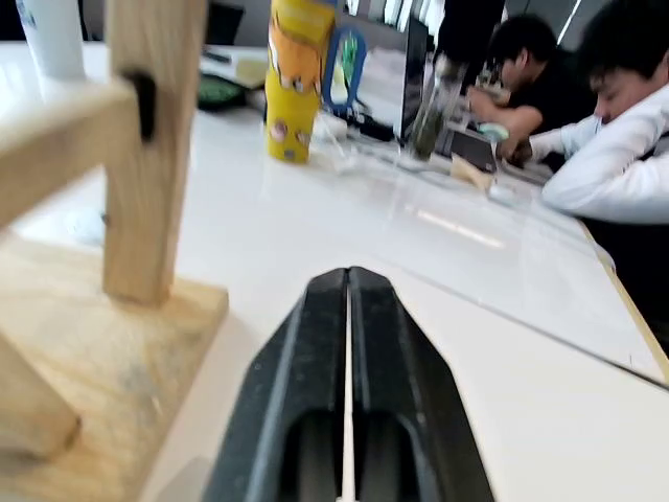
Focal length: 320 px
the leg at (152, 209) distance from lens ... 6.2 inches
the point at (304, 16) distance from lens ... 14.1 inches
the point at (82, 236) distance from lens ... 10.0 inches
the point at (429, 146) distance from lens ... 24.6 inches
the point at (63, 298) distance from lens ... 7.1 inches
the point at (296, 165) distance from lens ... 18.7 inches
